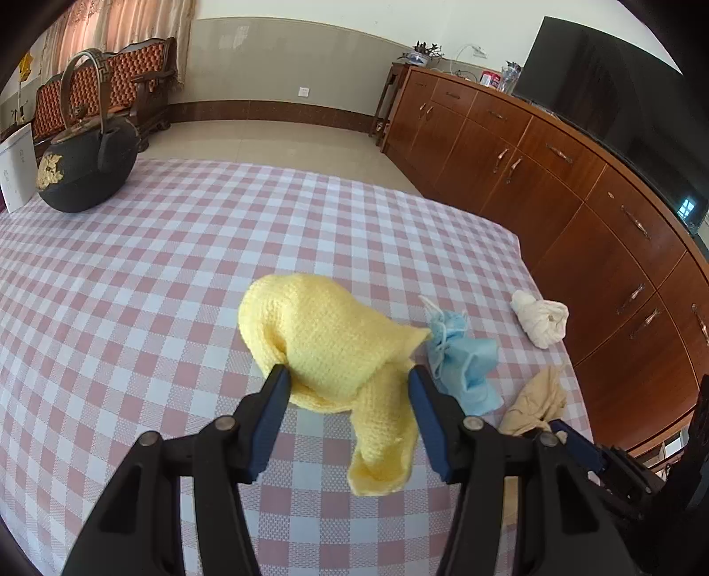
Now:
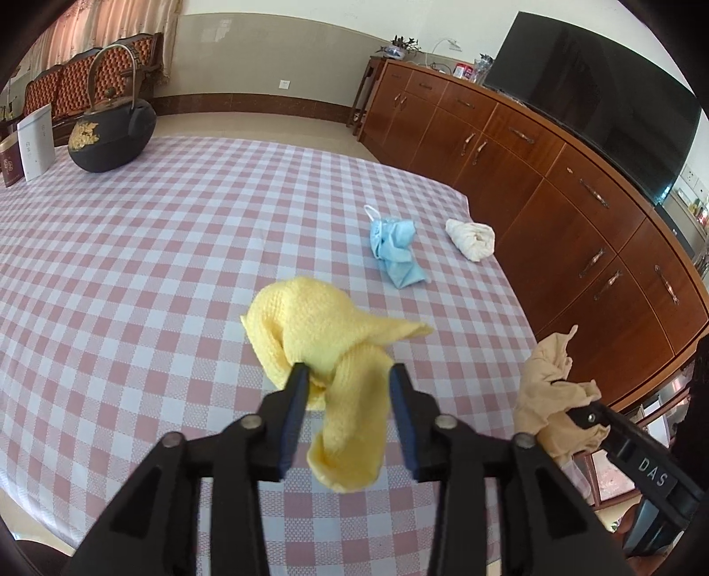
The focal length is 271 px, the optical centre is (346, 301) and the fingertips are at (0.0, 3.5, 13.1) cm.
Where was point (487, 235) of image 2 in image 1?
[560, 316]
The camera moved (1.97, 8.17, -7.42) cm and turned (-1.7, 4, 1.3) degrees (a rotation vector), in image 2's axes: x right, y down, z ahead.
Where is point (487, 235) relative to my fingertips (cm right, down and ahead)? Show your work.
In image 1: (560, 316)
Lens distortion: too large to triangulate
Depth: about 28.7 cm
Right of the camera: about 17.0 cm
Down from the camera: about -7.9 cm
From the fingertips = (right, down, depth) - fingertips = (17.0, -7.9, 28.7) - (0.0, 3.5, 13.1) = (17.0, -11.4, 15.6) cm
Would closing now pinch that exact spot? no
